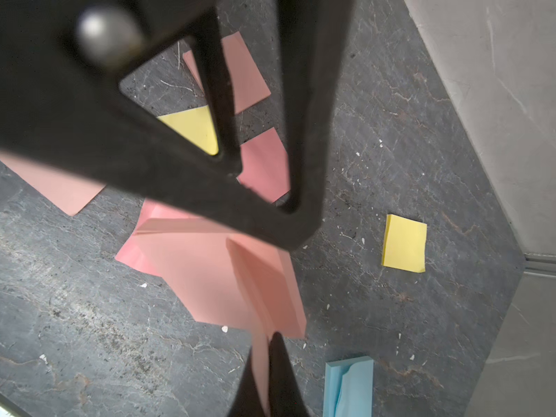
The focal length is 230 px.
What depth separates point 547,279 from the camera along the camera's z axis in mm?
563

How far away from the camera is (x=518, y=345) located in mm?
521

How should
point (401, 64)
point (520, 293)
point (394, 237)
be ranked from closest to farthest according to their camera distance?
point (394, 237), point (401, 64), point (520, 293)

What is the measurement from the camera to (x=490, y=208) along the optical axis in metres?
0.512

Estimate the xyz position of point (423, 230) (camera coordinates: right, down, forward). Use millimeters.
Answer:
(239, 35, 393)

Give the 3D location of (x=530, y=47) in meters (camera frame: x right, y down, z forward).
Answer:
(0.398, -0.236, 0.380)

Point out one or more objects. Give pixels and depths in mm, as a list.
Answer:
- pink page [261, 361]: 76 mm

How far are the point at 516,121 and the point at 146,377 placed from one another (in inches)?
27.07

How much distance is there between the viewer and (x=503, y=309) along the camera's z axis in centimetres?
52.2

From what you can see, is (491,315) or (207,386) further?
(491,315)

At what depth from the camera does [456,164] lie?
18.29 inches

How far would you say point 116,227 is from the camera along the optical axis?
22.2 centimetres

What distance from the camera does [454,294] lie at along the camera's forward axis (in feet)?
1.475

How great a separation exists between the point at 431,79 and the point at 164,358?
1.898 feet

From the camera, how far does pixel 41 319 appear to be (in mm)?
197

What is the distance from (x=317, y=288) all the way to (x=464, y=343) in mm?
364

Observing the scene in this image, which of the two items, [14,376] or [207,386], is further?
[207,386]

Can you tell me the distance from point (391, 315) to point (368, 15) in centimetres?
44.8
